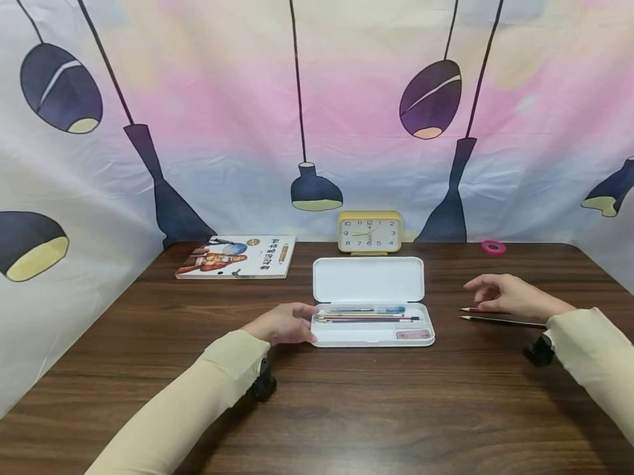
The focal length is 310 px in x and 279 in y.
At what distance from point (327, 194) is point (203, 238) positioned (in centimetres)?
34.5

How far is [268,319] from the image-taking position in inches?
17.26

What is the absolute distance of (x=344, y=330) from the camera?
0.51 metres

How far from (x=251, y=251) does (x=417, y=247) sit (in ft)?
1.29

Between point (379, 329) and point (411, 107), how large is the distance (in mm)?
409

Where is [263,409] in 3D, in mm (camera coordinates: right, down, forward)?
(-70, 253, 422)

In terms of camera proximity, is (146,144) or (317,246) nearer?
(146,144)

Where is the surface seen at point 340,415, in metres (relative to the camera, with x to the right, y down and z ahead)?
(0.031, 0.258, 0.405)

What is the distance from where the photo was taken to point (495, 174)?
1.920 ft

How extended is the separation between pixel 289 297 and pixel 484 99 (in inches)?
20.74

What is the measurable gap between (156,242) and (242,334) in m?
0.45

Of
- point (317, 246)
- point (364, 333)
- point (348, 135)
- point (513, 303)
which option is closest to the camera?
point (513, 303)

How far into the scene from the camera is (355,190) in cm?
65.6

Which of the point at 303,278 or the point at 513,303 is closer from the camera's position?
the point at 513,303

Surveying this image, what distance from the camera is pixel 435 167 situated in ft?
1.92

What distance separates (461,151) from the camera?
561 millimetres

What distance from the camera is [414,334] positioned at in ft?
1.63

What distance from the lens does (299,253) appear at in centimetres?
75.9

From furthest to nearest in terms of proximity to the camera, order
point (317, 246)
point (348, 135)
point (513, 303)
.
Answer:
point (317, 246), point (348, 135), point (513, 303)

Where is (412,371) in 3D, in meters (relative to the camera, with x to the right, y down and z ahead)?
(0.142, 0.221, 0.450)

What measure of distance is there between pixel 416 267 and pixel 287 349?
27.3 centimetres

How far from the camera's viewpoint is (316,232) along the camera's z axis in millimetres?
770

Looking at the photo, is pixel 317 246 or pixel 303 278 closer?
pixel 303 278
